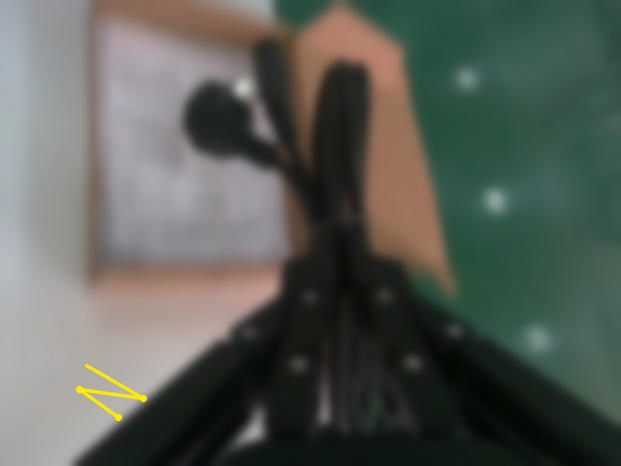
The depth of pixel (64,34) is 34 cm.
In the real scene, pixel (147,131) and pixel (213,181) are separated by 7 cm, point to point.
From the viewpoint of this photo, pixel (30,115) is 31 cm away.
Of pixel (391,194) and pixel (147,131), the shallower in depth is pixel (147,131).
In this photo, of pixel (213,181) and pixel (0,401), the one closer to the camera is pixel (0,401).
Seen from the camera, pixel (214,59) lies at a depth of 42 cm.
